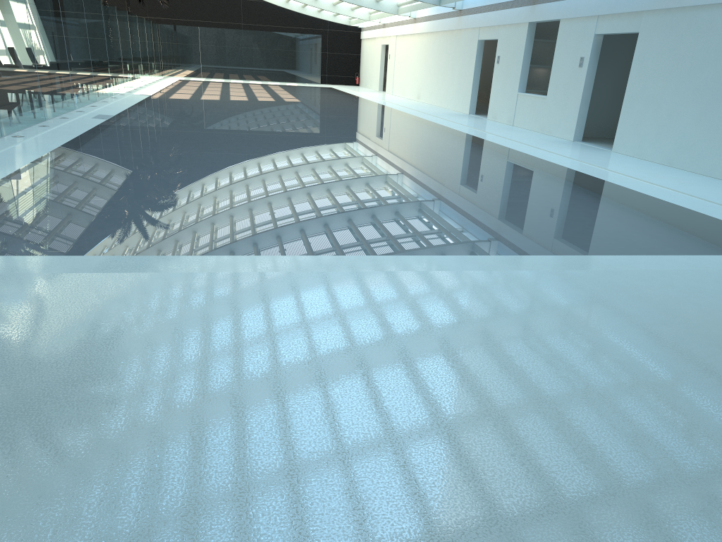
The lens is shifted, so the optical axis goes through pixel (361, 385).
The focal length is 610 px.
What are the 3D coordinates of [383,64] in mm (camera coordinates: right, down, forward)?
(1211, -17478, 33508)

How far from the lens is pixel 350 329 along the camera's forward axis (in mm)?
3769

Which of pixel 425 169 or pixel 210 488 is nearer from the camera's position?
pixel 210 488

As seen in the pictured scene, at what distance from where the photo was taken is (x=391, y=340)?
3650mm

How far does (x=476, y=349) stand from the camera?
3599mm

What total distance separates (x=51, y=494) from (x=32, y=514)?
12 centimetres

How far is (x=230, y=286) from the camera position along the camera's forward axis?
14.3 ft

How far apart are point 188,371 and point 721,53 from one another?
1135 centimetres

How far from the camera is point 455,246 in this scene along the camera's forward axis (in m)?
5.80

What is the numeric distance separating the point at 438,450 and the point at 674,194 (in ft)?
27.0

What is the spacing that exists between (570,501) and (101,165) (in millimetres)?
8479

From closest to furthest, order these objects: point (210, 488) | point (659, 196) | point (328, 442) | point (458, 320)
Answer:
point (210, 488), point (328, 442), point (458, 320), point (659, 196)

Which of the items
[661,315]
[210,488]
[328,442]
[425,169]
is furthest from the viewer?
[425,169]

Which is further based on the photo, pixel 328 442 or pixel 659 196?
pixel 659 196

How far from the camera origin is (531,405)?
3.03 metres

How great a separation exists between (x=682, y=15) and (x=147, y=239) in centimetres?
1100

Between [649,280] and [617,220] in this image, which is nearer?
[649,280]

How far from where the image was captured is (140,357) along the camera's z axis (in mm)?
3272

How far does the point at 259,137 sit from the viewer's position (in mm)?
12596

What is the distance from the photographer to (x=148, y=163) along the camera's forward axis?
9029 mm

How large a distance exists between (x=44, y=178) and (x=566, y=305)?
6.57 meters

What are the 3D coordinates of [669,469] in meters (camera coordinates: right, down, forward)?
(1.31, 0.36, 2.60)

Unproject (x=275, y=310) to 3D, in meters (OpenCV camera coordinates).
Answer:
(-0.56, -0.49, 3.98)
